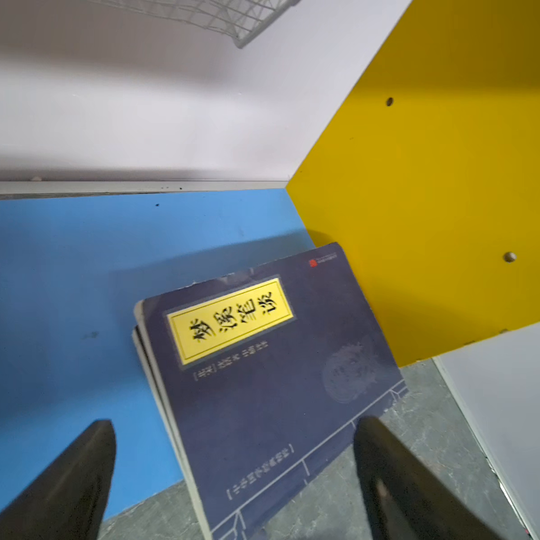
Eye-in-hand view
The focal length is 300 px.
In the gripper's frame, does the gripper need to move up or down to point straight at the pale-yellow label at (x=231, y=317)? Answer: It's down.
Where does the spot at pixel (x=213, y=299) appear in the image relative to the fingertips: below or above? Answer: In the image, the spot at pixel (x=213, y=299) is above the fingertips.
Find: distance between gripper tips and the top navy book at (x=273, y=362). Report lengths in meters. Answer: Something like 0.115m.
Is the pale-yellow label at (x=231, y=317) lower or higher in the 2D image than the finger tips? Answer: In the 2D image, the pale-yellow label at (x=231, y=317) appears higher than the finger tips.
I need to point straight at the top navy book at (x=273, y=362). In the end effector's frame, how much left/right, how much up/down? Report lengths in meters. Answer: Move the gripper 0.031m right and 0.059m down.
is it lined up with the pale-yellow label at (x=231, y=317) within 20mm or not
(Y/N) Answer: N
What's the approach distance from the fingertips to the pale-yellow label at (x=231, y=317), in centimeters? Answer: Roughly 10.6cm.
